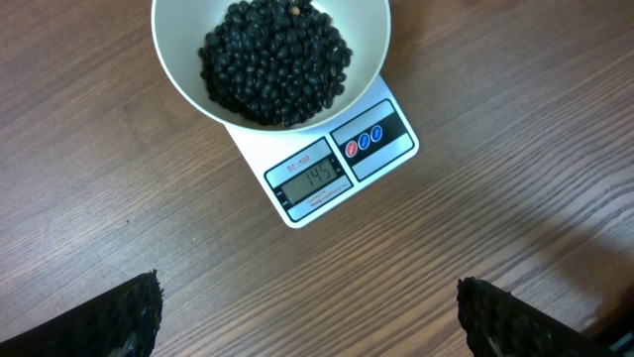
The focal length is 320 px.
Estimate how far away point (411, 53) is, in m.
0.340
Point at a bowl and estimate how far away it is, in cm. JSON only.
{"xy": [183, 19], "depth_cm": 24.9}
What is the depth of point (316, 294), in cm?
31.6
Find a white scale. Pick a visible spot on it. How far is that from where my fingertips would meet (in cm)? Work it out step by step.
Where the fingertips would meet: pixel (314, 293), depth ≈ 9.5 cm
White scale: pixel (315, 167), depth ≈ 30.5 cm
Ahead = object depth − fingertip depth = 30.5 − 9.5 = 21.0 cm
Right of the fingertips ≈ -0.1 cm
Down from the fingertips ≈ -4.5 cm
Total distance = √(ahead² + right² + down²) = √(21.0² + (-0.1)² + (-4.5)²) = 21.5 cm
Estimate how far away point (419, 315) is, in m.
0.322
